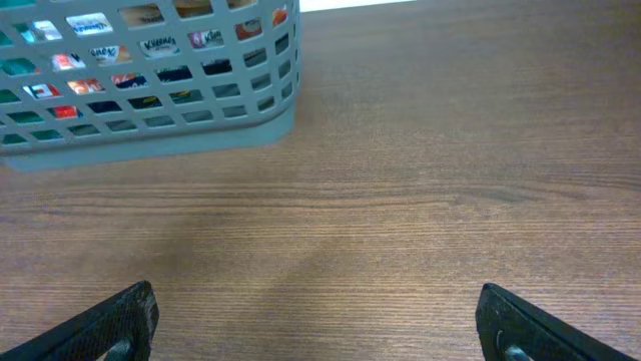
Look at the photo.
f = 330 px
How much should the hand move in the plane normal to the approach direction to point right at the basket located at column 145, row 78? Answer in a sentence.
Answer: Jog 13.6 cm to the left and 3.8 cm up.
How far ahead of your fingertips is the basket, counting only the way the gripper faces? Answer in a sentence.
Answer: It's 19.0 cm.
